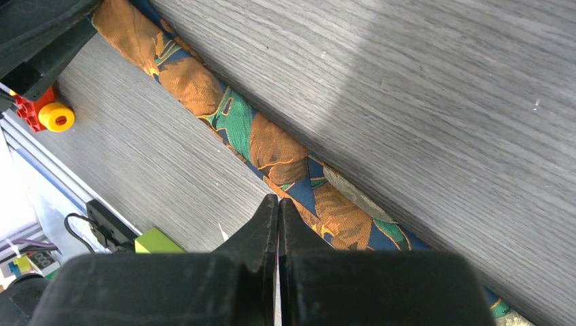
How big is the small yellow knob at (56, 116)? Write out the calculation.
Physical span ≈ 2.8 cm
Edges: (48, 129), (64, 105)
Span in pixels = √((64 − 48)² + (129 − 105)²) = 29 px
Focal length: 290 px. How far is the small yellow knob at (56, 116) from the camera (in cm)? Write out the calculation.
Depth = focal length × physical span / span in pixels = 290 × 2.8 / 29 = 28.0 cm
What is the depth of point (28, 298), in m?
0.264
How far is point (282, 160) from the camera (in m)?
0.163
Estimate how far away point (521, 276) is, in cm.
13.4
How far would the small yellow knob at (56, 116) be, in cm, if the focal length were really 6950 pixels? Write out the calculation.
Depth = focal length × physical span / span in pixels = 6950 × 2.8 / 29 = 671.0 cm
